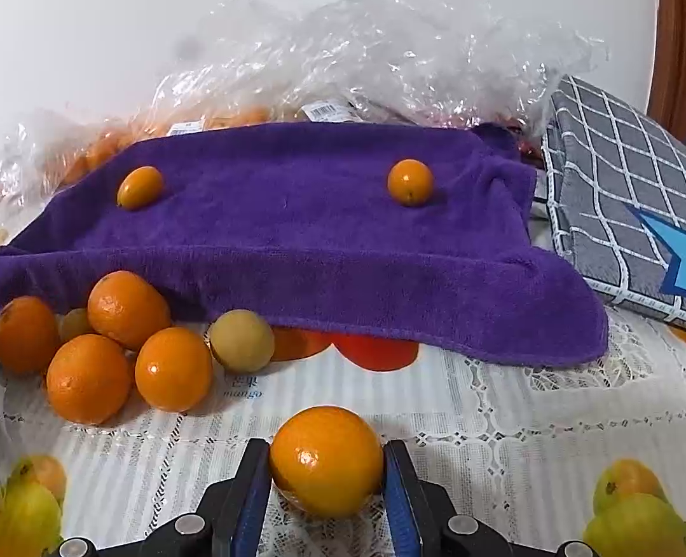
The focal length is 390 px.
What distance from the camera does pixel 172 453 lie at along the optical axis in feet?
0.423

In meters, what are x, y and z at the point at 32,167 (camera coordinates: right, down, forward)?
(-0.356, -0.151, 0.343)

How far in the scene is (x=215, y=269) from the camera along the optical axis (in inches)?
6.77

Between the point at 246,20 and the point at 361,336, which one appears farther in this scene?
the point at 246,20

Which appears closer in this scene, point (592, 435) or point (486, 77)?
point (592, 435)

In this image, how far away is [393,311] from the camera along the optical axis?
166 millimetres

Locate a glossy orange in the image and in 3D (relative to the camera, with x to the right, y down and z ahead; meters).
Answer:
(327,460), at (-0.004, 0.048, 0.096)

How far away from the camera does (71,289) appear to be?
0.189 meters

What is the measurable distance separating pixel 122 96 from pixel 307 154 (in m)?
0.342

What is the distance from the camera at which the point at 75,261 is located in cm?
18.1

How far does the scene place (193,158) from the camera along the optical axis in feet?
1.123

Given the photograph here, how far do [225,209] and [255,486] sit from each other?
222mm

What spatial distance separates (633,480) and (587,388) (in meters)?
0.048

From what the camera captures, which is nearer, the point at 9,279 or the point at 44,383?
the point at 44,383

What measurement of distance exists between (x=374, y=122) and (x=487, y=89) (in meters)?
0.116

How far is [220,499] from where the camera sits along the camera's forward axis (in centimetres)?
8.0

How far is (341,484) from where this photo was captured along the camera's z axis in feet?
0.309

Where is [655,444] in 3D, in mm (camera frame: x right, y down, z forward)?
(138, 63, 119)
